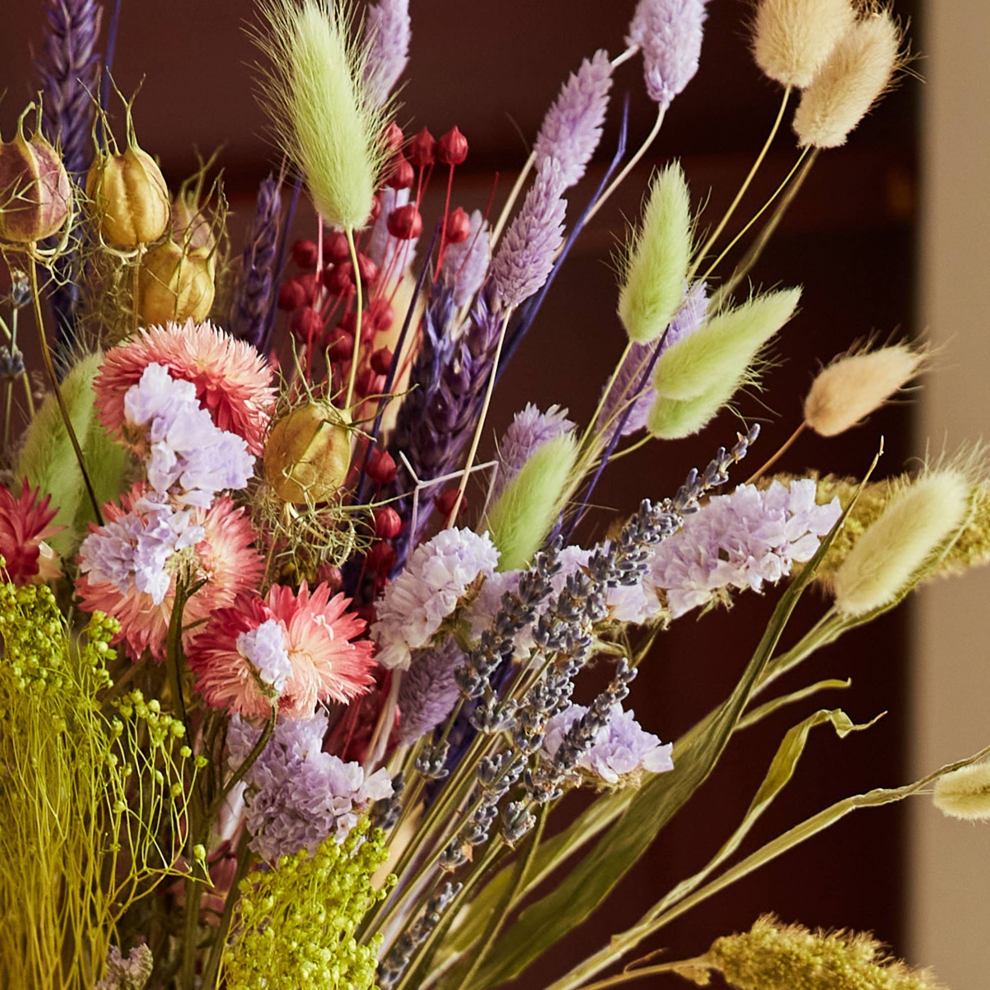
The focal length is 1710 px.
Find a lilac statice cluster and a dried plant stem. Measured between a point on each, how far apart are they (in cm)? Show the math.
Lilac statice cluster: at (741, 542), depth ~ 37.4 cm
Dried plant stem: at (57, 390), depth ~ 37.8 cm
Difference in the image plane ~ 15.4 cm
Depth difference = 37.8 - 37.4 = 0.4 cm
Distance = sqrt(difference in the image plane**2 + depth difference**2) = sqrt(15.4**2 + 0.4**2) = 15.4 cm
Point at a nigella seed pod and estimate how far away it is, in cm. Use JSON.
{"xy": [128, 195], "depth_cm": 37.7}
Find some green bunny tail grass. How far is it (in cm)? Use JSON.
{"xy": [57, 449], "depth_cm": 41.0}
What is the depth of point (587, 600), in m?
0.37
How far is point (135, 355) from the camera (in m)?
0.36
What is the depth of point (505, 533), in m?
0.40
